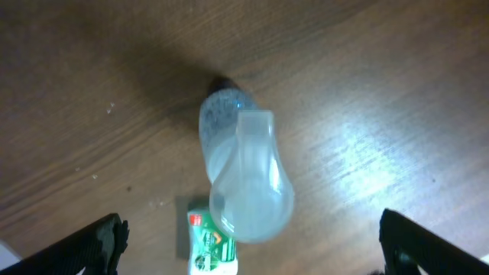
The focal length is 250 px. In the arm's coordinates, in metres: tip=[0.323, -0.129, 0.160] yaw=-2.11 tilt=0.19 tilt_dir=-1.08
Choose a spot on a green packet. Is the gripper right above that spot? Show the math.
Green packet: at (212, 260)
Spot straight below the gripper: (238, 207)
Error right in the picture ≈ -0.019 m
Error up in the picture ≈ -0.142 m
Picture right, in the arm's axes = (cos(yaw), sin(yaw)) = (cos(-2.11), sin(-2.11)) = (-0.513, -0.858)
Picture up, in the arm's axes = (-sin(yaw), cos(yaw)) = (0.858, -0.513)
Move = error right × picture right + error up × picture up = -0.019 × (-0.513, -0.858) + (-0.142) × (0.858, -0.513) = (-0.112, 0.089) m
Target = tip + move = (0.323, -0.129) + (-0.112, 0.089) = (0.211, -0.040) m
Length of the move = √((-0.112)² + 0.089²) = 0.143 m
Lined up (within 0.02 m)? 0.143 ≥ 0.02, so no
